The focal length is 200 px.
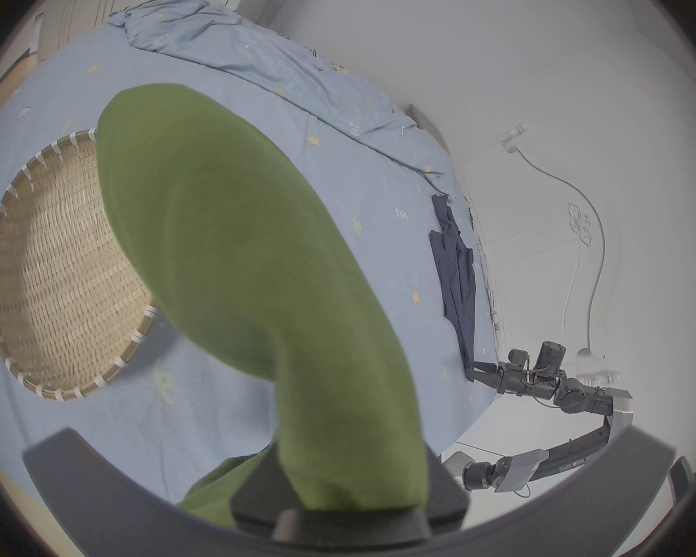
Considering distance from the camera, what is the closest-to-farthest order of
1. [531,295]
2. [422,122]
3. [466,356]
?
[466,356] < [531,295] < [422,122]

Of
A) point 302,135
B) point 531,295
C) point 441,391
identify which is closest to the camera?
point 302,135

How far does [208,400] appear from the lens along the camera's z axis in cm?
19.0

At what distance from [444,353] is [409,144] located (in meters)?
0.725

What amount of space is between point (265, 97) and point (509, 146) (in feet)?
4.417

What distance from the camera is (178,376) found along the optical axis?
0.580 feet

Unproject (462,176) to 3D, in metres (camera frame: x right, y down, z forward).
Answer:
(0.765, -0.676, 1.139)

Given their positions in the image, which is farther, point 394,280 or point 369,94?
point 369,94

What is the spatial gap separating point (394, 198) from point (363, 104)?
347 mm

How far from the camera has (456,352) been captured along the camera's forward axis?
22.18 inches

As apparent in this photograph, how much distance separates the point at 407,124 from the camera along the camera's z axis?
65.6 cm

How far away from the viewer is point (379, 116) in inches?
22.12

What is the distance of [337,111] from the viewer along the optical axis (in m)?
0.472

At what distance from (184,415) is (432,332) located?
53.7 cm

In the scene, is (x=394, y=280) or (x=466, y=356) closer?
(x=394, y=280)

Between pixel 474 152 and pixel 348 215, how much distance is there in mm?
1293

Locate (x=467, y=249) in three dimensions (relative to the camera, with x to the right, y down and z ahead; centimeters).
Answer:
(52.3, -12.5, 80.0)

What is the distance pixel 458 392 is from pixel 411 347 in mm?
287

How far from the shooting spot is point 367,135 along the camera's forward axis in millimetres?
538

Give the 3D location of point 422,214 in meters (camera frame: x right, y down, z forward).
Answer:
(0.259, -0.221, 0.653)

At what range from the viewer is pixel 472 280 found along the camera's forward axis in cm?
75.3

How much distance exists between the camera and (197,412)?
17.7 cm

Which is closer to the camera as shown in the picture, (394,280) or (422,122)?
(394,280)
